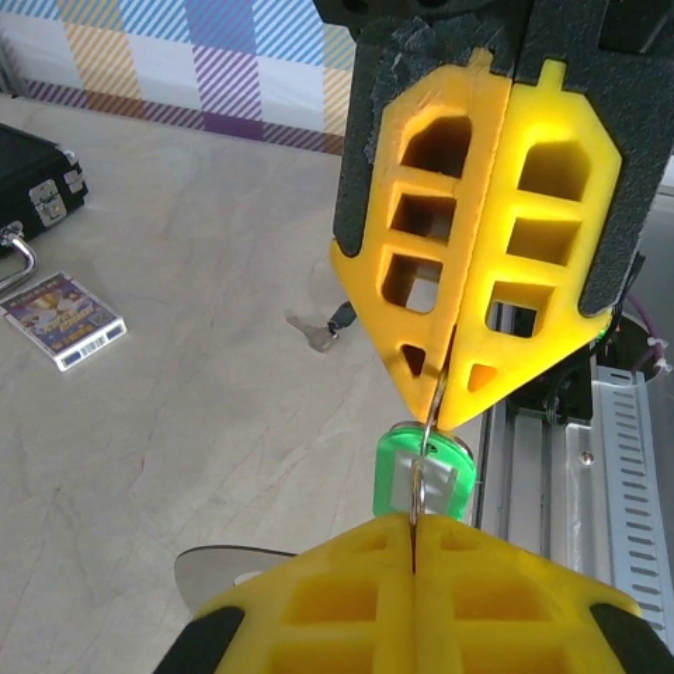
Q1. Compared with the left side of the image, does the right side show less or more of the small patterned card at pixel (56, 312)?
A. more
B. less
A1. B

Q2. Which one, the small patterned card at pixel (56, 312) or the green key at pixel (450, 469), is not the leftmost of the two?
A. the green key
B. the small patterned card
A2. A

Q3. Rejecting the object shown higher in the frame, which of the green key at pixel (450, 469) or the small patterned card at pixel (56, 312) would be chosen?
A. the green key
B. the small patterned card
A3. A

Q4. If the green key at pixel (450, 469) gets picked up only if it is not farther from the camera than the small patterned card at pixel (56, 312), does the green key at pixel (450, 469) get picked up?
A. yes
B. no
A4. A

